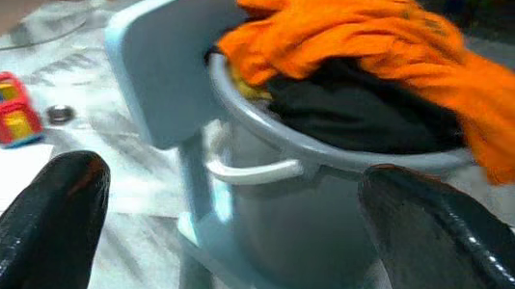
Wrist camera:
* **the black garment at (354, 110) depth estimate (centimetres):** 32.4
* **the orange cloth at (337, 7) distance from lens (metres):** 0.366
